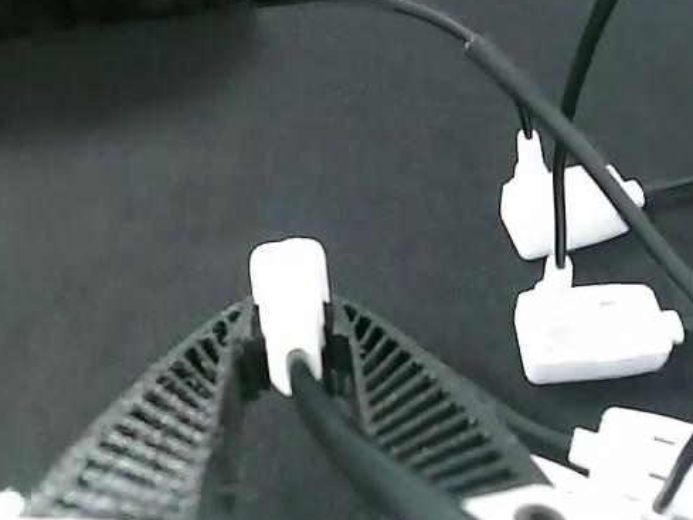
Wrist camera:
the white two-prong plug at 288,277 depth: 12.7 centimeters.
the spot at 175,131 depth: 36.1 centimeters.
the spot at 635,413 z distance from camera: 21.2 centimeters.
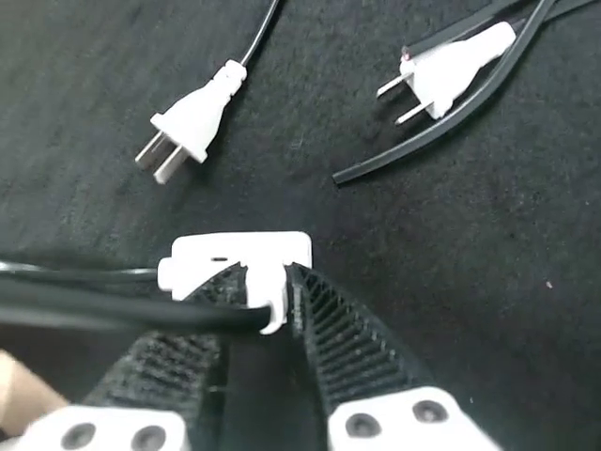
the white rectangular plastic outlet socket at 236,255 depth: 13.8 centimeters.
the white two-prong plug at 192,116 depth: 15.6 centimeters.
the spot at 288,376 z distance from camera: 15.9 centimeters.
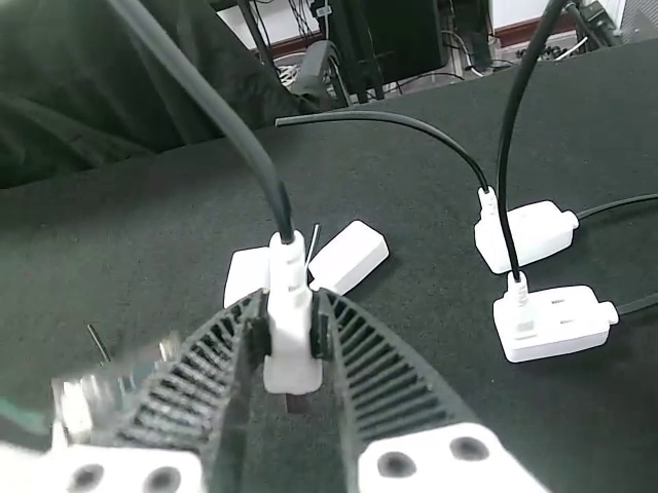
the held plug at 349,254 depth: 29.7 centimeters.
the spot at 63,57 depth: 41.5 centimeters.
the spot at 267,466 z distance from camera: 25.0 centimeters.
